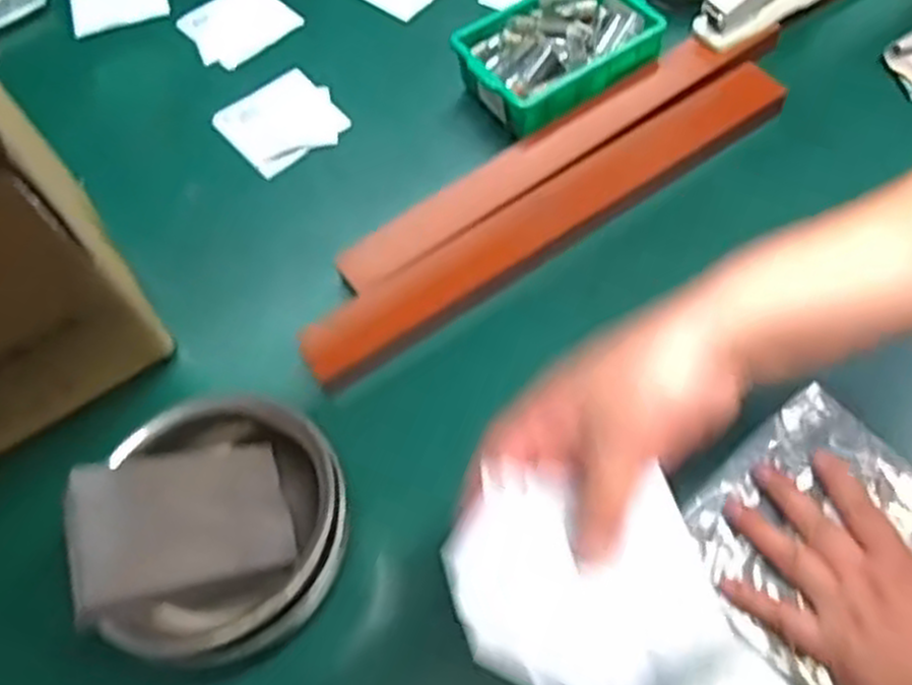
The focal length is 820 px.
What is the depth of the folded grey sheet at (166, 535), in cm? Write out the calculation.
Edge pixels: (66, 553), (292, 518)
Real size ≈ 11.5 cm
Apparent size = √((292 − 66)² + (553 − 518)²) = 229 px
Depth = focal length × real size / apparent size = 820 × 11.5 / 229 = 41.2 cm
